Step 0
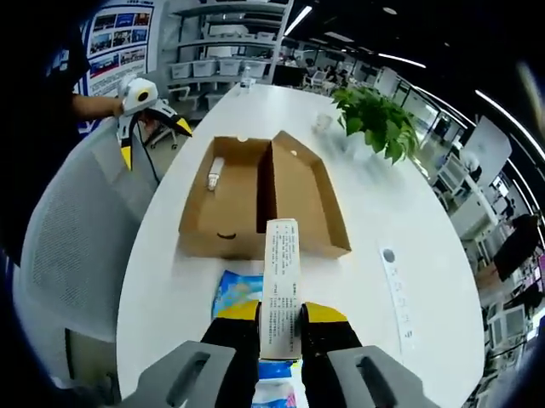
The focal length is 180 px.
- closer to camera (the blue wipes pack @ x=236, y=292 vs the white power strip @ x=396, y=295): blue wipes pack
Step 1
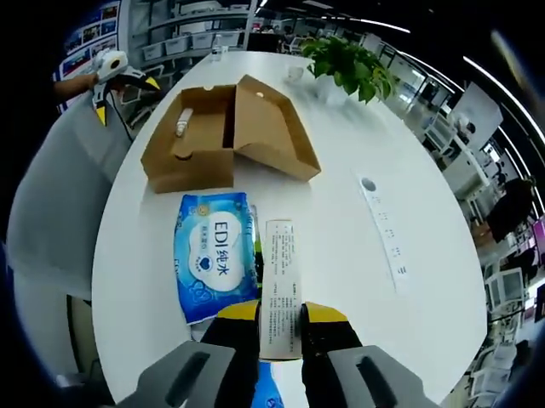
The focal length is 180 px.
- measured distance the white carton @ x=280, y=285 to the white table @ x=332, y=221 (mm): 230
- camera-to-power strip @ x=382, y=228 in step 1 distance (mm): 341
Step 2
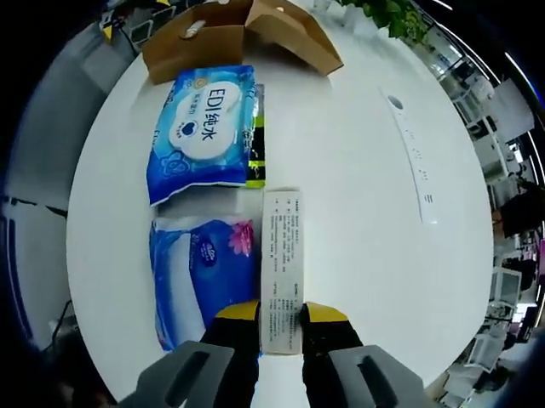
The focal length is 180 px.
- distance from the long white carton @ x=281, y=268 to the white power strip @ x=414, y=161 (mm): 295
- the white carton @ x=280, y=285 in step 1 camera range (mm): 117
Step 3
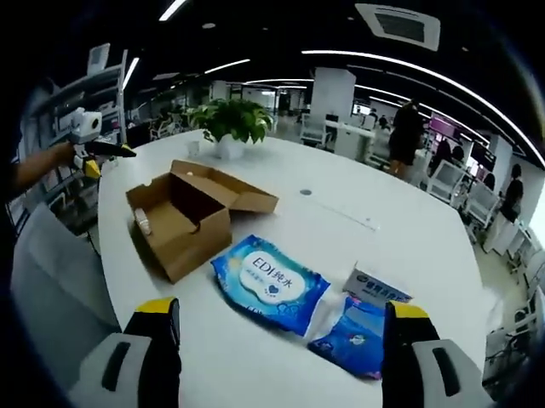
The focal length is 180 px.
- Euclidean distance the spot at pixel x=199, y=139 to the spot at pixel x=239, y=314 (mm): 1337
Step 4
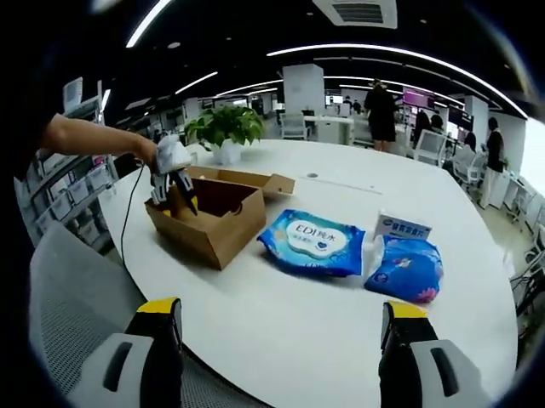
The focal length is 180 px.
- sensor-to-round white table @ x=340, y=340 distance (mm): 187
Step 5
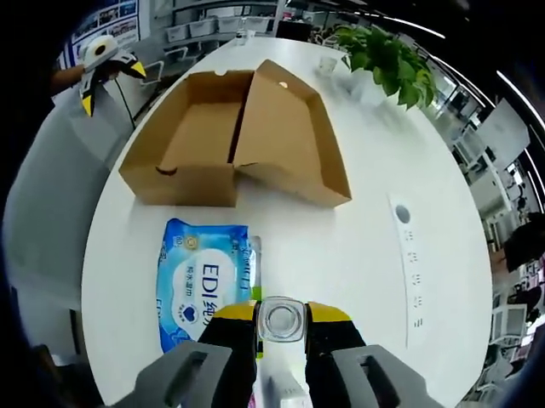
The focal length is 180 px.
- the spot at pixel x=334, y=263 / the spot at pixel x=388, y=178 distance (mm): 239
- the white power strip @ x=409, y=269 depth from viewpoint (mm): 254
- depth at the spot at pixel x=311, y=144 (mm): 303
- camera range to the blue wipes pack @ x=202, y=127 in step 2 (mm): 150
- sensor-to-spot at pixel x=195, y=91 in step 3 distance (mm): 4523
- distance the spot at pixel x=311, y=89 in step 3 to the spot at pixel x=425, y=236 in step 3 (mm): 6192
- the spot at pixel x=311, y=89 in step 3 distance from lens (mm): 4818
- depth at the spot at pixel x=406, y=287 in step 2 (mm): 199
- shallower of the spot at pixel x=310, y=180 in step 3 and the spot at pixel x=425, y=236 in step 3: spot at pixel x=425, y=236 in step 3
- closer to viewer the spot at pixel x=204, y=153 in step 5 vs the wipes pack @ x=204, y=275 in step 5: wipes pack @ x=204, y=275 in step 5
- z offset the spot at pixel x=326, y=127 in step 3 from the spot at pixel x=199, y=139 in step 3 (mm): 1922
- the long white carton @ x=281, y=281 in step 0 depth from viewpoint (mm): 120
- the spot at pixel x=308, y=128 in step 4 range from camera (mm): 3253
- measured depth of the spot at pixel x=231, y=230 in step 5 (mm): 195
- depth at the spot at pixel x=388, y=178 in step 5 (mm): 334
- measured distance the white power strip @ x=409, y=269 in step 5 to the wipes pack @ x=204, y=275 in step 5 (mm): 325
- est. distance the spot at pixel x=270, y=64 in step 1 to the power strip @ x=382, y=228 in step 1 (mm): 1112
